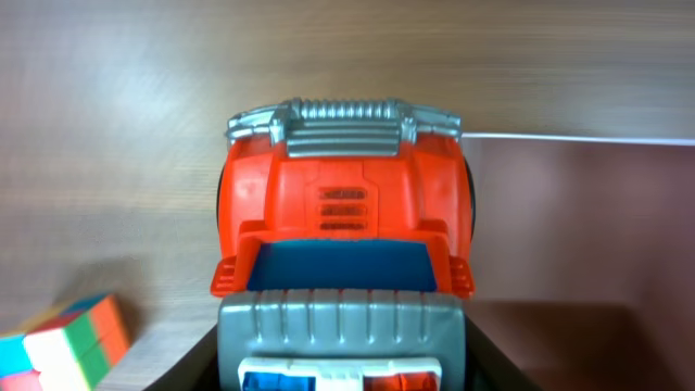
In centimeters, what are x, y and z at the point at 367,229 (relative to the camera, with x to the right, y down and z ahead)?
(0.4, 0.7, 7.4)

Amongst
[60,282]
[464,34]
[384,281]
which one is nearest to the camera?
[384,281]

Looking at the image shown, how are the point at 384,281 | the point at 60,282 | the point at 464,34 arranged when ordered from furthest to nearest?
the point at 60,282, the point at 464,34, the point at 384,281

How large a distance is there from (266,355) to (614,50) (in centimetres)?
29.9

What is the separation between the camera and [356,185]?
75mm

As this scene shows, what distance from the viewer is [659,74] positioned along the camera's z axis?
0.812 feet

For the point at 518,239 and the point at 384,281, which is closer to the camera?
the point at 384,281

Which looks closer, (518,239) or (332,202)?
(332,202)

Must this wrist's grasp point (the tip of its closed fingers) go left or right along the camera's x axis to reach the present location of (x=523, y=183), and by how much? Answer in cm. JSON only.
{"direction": "right", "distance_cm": 13.0}

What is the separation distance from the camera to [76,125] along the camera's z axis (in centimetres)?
24.2

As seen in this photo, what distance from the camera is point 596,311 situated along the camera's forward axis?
0.920ft

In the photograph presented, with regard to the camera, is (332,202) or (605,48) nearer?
(332,202)

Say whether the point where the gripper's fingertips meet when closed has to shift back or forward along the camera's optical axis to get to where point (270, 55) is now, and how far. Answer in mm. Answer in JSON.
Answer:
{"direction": "forward", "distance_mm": 142}

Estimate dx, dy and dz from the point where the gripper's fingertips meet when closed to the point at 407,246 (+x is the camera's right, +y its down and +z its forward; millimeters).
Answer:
(13, -24, -23)

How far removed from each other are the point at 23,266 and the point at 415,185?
319 millimetres

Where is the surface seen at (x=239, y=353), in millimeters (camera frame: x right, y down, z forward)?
(-20, 29, 64)

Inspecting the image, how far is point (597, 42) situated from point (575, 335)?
22.3 centimetres

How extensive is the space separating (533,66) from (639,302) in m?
0.208

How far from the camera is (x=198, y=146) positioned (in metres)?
0.247

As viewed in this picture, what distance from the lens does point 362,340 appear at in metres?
0.062

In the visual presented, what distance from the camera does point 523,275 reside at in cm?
27.1

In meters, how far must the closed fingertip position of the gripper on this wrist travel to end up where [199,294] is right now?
0.210

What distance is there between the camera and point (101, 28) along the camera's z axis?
0.759 ft

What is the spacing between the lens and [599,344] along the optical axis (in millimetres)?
286

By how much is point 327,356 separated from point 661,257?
32.9 centimetres

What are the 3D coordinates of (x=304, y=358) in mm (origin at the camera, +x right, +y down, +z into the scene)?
(-8, 29, 62)

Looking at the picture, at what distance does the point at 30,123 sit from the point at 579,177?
0.392 metres
